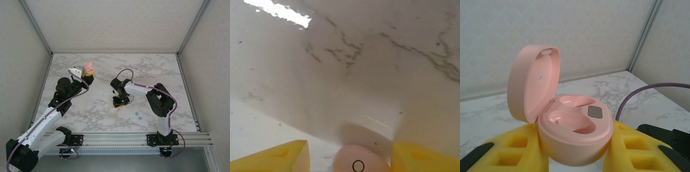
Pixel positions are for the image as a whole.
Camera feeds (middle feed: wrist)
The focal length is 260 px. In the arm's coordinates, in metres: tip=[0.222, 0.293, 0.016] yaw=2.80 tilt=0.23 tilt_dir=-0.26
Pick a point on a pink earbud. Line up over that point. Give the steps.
Pink earbud: at (362, 171)
Going straight down, the gripper lands at: (352, 149)
Error right in the picture ≈ 0.004 m
Error up in the picture ≈ -0.003 m
Picture right, in the arm's axes = (cos(yaw), sin(yaw)) = (cos(2.80), sin(2.80)) = (-0.942, 0.335)
Picture up, in the arm's axes = (-sin(yaw), cos(yaw)) = (-0.335, -0.942)
Move = error right × picture right + error up × picture up = 0.004 × (-0.942, 0.335) + (-0.003) × (-0.335, -0.942) = (-0.003, 0.004) m
Goal = tip + move = (0.222, 0.293) + (-0.003, 0.004) = (0.219, 0.297) m
Distance to move = √((-0.003)² + 0.004²) = 0.005 m
Lined up already (within 0.02 m)? 0.005 < 0.02, so yes
